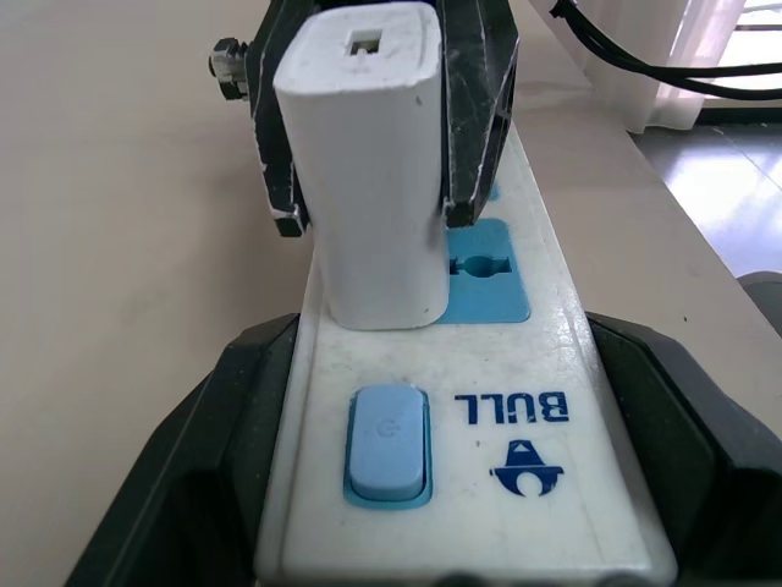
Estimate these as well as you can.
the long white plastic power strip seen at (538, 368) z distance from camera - 8.3 cm
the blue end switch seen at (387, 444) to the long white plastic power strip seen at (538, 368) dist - 3.0 cm
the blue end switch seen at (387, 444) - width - 1.1 cm
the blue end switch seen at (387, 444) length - 1.8 cm
